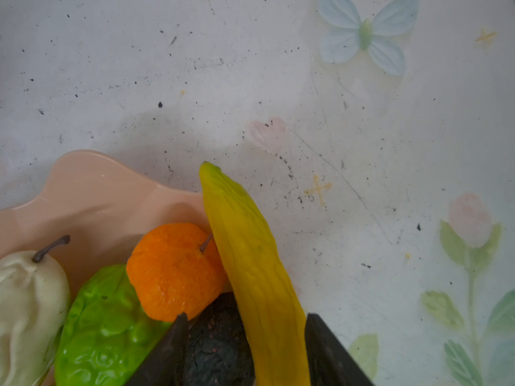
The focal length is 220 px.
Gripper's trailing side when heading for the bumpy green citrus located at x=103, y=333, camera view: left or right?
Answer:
right
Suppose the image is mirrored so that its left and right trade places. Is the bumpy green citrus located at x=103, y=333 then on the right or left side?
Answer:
right
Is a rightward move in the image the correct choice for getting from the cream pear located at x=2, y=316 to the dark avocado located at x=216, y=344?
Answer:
yes
